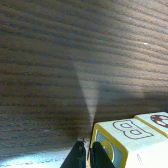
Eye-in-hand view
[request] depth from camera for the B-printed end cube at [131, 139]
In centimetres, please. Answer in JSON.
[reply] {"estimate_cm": 9.0}
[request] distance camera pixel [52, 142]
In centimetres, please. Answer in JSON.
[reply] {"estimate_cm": 9.3}
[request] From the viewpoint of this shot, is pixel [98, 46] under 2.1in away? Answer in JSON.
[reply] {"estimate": false}
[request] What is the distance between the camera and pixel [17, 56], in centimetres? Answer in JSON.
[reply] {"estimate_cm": 7.4}
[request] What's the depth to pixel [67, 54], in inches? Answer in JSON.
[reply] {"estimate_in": 3.3}
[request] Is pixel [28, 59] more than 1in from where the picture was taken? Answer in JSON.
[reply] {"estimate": true}
